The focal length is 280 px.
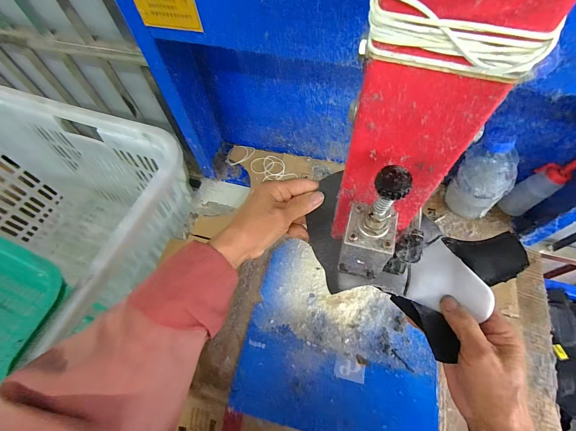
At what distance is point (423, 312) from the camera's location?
0.957 feet

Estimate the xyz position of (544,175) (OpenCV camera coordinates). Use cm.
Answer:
(44.6, -7.0, 48.2)

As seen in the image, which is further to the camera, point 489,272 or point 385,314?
point 385,314

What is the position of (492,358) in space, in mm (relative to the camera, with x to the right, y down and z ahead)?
(184, 129, 249)

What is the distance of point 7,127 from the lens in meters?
0.67

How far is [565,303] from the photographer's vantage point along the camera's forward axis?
2.116 feet

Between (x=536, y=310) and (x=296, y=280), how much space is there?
409 millimetres

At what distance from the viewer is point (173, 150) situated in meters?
0.52

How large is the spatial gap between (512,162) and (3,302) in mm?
1280

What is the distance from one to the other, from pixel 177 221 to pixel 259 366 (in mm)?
366

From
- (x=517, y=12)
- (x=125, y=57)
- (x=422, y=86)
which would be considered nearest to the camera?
(x=517, y=12)

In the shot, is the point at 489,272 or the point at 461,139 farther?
the point at 489,272

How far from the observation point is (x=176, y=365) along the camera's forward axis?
0.936 ft

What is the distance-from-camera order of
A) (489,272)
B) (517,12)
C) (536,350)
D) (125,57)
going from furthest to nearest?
(125,57) → (536,350) → (489,272) → (517,12)

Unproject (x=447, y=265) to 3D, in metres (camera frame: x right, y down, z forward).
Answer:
(0.175, 0.055, 0.305)

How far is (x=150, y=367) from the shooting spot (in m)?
0.26

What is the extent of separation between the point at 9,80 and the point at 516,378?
1.21 m

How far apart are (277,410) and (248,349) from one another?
0.311ft

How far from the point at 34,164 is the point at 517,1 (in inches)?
40.28

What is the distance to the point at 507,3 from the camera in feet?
0.29

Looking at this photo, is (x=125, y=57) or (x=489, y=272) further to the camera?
(x=125, y=57)

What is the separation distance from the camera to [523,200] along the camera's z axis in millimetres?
513

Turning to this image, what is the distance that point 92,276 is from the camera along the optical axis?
40.6 centimetres
